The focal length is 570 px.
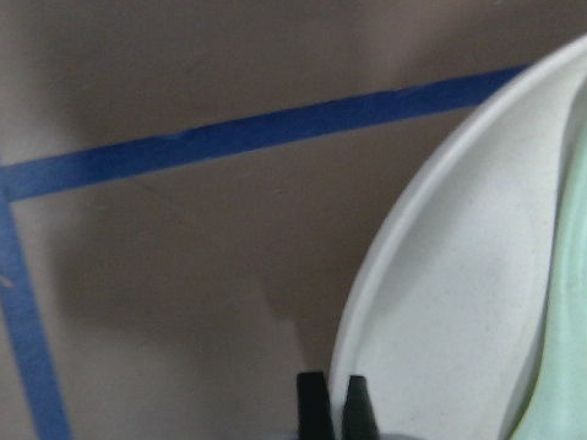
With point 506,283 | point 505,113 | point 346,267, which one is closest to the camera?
point 505,113

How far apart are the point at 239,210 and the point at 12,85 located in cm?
7.5

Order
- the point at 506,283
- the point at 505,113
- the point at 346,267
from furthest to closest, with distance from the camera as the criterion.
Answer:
1. the point at 346,267
2. the point at 506,283
3. the point at 505,113

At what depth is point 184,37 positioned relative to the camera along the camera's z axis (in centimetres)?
16.9

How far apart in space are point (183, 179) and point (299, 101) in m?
0.045

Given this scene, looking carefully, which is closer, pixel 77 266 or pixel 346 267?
pixel 77 266

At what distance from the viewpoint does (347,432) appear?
123 mm

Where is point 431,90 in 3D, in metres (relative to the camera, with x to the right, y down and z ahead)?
(0.047, -0.044, 0.196)

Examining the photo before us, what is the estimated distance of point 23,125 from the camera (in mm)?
163

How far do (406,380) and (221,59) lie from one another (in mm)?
114

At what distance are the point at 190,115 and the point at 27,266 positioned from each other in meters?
0.068

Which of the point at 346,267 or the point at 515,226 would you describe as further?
the point at 346,267

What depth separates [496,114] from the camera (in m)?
0.161

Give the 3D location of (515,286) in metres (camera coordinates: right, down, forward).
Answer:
(0.071, 0.021, 0.186)

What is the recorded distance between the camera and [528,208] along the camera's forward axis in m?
0.179

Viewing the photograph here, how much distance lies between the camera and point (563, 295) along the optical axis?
0.627 ft

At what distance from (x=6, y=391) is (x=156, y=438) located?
52mm

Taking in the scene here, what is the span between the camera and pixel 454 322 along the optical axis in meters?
0.181

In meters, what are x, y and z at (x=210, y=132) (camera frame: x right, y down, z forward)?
(-0.026, -0.027, 0.178)

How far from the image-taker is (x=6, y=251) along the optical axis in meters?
0.170

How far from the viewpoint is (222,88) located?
17.6 cm
